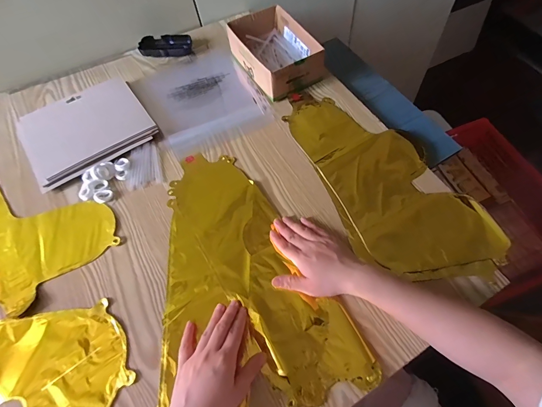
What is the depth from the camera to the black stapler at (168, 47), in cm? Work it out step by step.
Edges: (137, 47), (192, 45)
Actual span across the line of sight ≈ 11.9 cm
Apparent span = sqrt((192 - 137)^2 + (47 - 45)^2) = 55 px
Focal length ≈ 310 px
Depth = focal length * actual span / apparent span = 310 * 11.9 / 55 = 67.1 cm
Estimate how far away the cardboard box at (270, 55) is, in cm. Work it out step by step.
Edges: (249, 13), (305, 87)
Actual span across the line of sight ≈ 18.7 cm
Apparent span = sqrt((305 - 249)^2 + (87 - 13)^2) = 93 px
Depth = focal length * actual span / apparent span = 310 * 18.7 / 93 = 62.3 cm
